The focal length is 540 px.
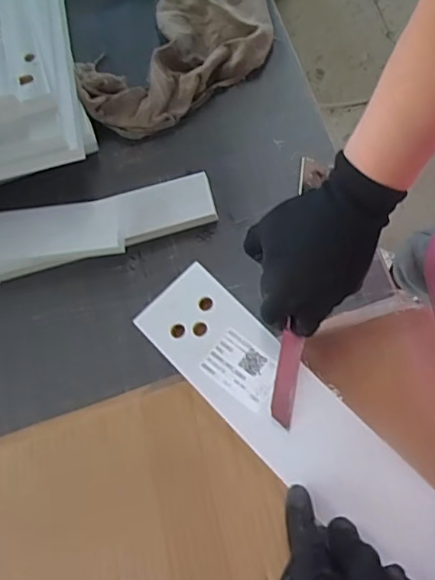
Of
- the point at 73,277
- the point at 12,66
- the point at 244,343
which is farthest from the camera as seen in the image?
the point at 73,277

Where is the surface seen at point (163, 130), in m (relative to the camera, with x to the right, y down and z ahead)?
(-0.054, -0.177, 0.584)

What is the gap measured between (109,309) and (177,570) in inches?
9.10

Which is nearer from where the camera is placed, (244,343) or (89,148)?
(244,343)

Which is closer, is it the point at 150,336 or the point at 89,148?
the point at 150,336

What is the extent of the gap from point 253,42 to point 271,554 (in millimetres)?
493

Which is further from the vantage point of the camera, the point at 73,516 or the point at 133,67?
the point at 133,67

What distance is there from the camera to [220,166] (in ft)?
1.85

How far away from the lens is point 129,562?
42.9cm

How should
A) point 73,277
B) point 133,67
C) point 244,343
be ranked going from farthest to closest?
point 133,67, point 73,277, point 244,343

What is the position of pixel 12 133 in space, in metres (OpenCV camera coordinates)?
(-0.168, -0.138, 0.483)

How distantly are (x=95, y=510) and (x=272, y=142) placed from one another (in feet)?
1.21

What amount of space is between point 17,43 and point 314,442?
42.3cm

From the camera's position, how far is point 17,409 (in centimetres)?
53.2

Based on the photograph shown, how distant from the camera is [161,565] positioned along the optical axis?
424 mm

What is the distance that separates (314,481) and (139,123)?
1.297ft

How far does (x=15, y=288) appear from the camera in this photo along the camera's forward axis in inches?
22.46

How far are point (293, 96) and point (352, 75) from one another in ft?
2.85

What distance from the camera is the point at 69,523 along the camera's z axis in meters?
0.44

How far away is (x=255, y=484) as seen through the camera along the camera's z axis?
43.2 centimetres

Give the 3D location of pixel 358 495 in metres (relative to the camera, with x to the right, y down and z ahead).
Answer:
(0.105, 0.144, 0.393)

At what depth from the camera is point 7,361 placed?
1.806 ft

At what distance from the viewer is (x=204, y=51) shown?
1.963 feet
